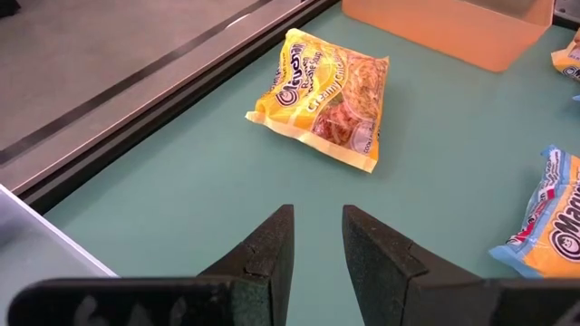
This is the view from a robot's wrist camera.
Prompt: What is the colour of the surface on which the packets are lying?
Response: Muted green

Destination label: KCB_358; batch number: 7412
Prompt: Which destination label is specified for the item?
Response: The specified destination label is KCB_358.

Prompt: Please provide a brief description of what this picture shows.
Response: A dark two-fingered gripper is positioned above a green surface on which several colourful food packets and an orange container are placed.

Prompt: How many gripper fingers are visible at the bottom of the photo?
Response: Two

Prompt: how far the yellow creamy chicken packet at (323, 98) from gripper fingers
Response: approx 17.1 cm

